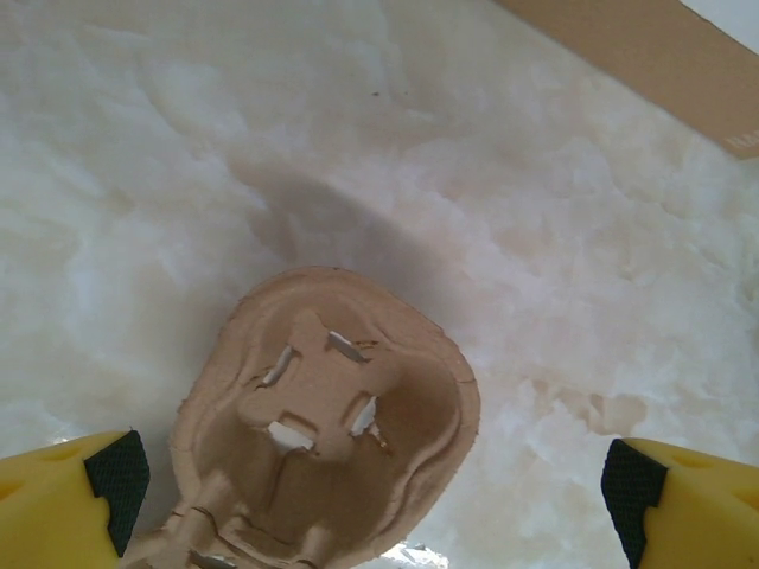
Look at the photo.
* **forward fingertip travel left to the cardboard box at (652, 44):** 6 inches.
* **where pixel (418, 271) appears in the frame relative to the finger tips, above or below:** Above.
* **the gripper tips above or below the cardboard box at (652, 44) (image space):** Below.
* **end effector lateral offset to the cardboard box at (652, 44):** 5 inches to the right.
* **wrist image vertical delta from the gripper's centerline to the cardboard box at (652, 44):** 3 inches up.
